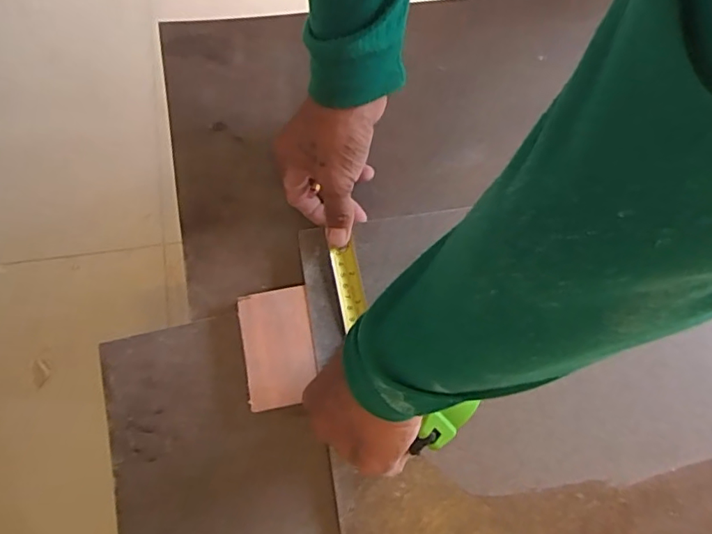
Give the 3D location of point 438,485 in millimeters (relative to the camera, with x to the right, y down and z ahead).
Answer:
(67, 178, 439)

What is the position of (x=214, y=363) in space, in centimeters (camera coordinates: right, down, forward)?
(-12.5, 8.5, 47.4)

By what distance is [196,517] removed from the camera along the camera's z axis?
43.3cm

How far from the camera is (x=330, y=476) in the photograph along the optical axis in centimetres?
44.1

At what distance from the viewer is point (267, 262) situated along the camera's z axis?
0.50 metres

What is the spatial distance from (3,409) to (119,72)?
1.936 ft

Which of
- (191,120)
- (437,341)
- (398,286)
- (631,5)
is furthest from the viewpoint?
(191,120)

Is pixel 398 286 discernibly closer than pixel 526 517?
Yes

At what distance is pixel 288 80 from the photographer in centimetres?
51.9

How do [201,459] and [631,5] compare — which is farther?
[201,459]

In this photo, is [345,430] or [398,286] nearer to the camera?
[398,286]

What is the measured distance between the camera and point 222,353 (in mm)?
476

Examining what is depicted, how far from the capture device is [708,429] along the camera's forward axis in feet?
1.49

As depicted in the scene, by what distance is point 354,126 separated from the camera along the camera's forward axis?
40.6 cm

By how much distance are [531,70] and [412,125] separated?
0.13m

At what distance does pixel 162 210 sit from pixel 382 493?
56.4cm

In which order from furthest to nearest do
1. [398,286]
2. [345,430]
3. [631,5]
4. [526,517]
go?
[526,517], [345,430], [398,286], [631,5]

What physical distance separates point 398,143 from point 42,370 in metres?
0.61

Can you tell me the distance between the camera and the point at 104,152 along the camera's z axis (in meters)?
0.86

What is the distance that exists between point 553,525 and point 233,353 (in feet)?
0.99

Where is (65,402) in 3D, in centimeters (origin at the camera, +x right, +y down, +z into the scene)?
(-41.0, 19.1, 75.9)

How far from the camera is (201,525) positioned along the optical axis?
17.00 inches

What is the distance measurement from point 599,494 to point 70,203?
2.721 feet
